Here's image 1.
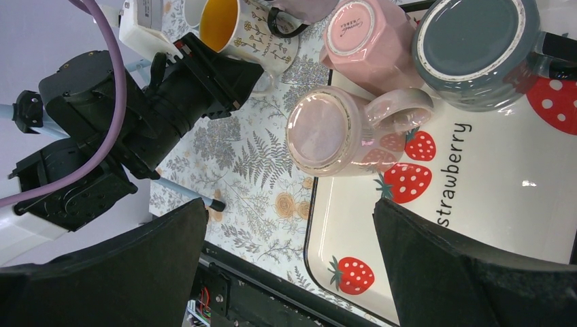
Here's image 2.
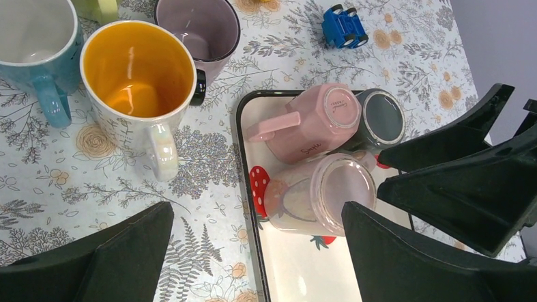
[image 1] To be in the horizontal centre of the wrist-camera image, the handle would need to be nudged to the left.
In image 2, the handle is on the left.
